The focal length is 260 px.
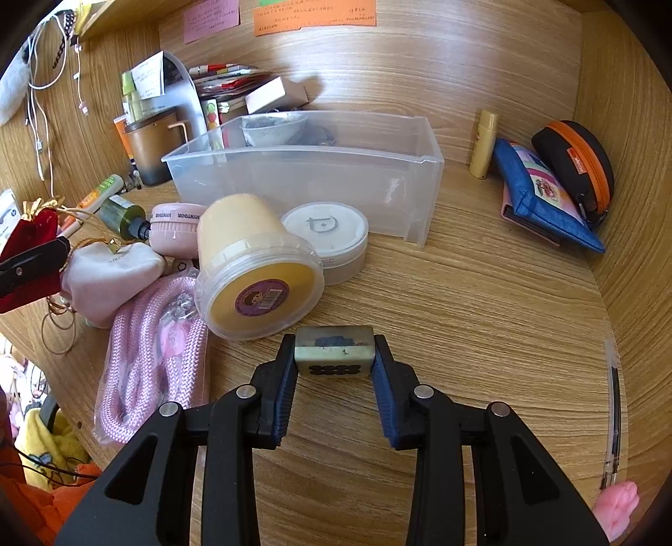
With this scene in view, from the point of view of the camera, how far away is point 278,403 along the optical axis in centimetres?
7.5

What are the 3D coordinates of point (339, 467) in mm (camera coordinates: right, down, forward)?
(4, 90, 100)

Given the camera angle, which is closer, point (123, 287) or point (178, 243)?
point (123, 287)

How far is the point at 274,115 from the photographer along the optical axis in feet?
0.965

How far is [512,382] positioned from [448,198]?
217mm

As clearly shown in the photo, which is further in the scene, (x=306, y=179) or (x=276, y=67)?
(x=276, y=67)

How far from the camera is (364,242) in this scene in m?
0.174

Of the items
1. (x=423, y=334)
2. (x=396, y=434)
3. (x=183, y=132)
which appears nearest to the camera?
(x=396, y=434)

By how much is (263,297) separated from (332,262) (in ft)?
0.186

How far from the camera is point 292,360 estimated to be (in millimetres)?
102

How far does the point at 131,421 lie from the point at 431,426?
0.450 feet

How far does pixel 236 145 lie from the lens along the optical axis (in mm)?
314

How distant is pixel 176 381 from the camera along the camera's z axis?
0.360 ft

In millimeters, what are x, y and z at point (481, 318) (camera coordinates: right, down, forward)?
(103, 27, 157)

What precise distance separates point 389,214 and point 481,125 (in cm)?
23.1

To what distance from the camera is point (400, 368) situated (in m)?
0.092

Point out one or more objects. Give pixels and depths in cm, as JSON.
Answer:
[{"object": "bin", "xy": [311, 177], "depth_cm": 18.8}, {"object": "pink case", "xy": [174, 229], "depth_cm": 15.5}, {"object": "small greenish tile", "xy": [334, 351], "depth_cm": 10.6}, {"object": "white pouch", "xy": [109, 273], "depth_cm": 11.6}, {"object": "yellow lidded tub", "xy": [256, 273], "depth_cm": 10.6}, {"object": "round white tin", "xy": [328, 235], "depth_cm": 17.3}]

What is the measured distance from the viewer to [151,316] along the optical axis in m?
0.130
